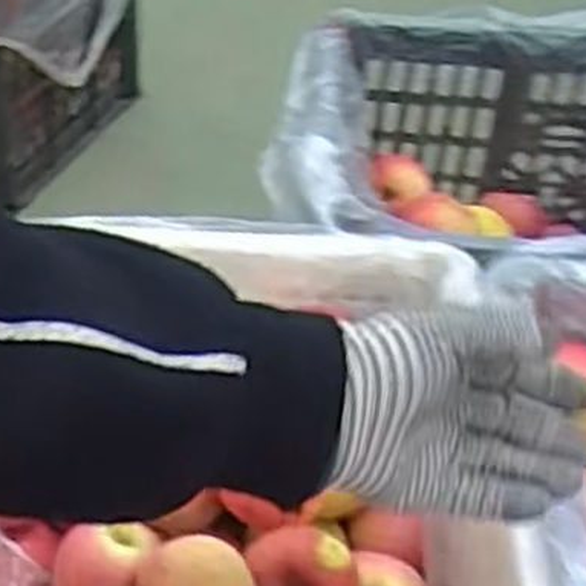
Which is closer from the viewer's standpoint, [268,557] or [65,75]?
[268,557]

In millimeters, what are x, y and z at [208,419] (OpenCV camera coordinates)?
(-32, 48, 402)

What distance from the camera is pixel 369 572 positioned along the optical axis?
63.4cm

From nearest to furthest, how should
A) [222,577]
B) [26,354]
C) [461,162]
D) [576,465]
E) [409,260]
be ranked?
[26,354]
[576,465]
[222,577]
[409,260]
[461,162]

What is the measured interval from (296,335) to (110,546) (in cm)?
23.0

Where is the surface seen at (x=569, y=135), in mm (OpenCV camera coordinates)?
(272, -157, 1095)

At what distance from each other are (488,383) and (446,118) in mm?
623

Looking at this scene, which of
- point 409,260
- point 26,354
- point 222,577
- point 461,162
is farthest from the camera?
point 461,162

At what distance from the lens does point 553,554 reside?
1.810ft

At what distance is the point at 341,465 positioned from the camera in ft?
1.439

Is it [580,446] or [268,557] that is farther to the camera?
[268,557]

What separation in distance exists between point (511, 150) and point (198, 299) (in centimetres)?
76.5

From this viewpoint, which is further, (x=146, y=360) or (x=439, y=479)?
(x=439, y=479)

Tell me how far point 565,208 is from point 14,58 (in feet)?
1.973

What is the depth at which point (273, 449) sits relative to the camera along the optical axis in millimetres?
420

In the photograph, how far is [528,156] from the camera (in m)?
1.124

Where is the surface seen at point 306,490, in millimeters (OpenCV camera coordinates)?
(5, 80, 437)

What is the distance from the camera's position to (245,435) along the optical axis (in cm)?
41.3

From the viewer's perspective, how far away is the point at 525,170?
113.7cm

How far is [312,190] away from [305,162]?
43 millimetres

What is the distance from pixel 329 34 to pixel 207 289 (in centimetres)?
64.3

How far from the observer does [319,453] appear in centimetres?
42.8

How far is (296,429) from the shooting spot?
42.2cm
